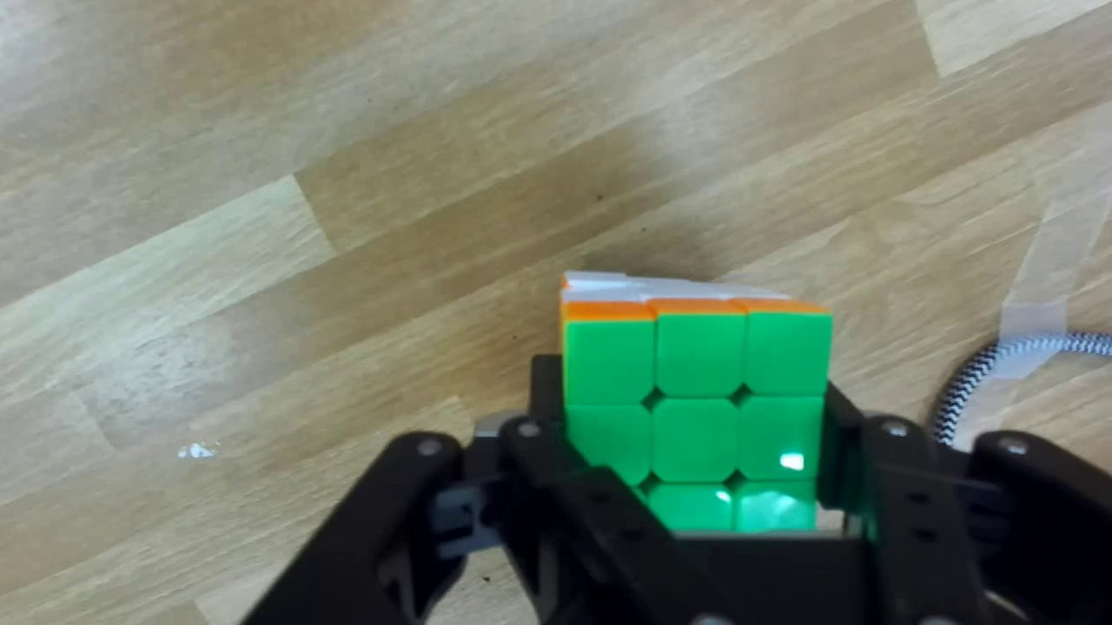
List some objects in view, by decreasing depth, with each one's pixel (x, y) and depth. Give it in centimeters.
- black white braided cable: [950, 404], 21.1 cm
- clear tape strip: [1075, 189], 20.3 cm

